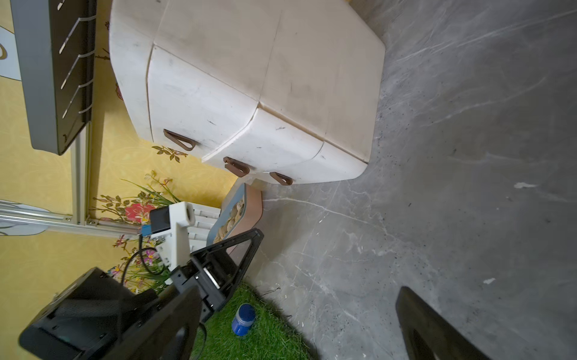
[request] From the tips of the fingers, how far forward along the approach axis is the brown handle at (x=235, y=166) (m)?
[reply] approximately 0.225 metres
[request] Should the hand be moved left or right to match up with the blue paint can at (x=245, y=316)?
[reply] left
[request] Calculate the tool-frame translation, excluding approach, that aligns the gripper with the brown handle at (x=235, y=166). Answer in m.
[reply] 0.093 metres left / 0.034 metres down
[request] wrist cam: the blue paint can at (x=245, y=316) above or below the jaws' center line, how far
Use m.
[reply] 0.250 metres down
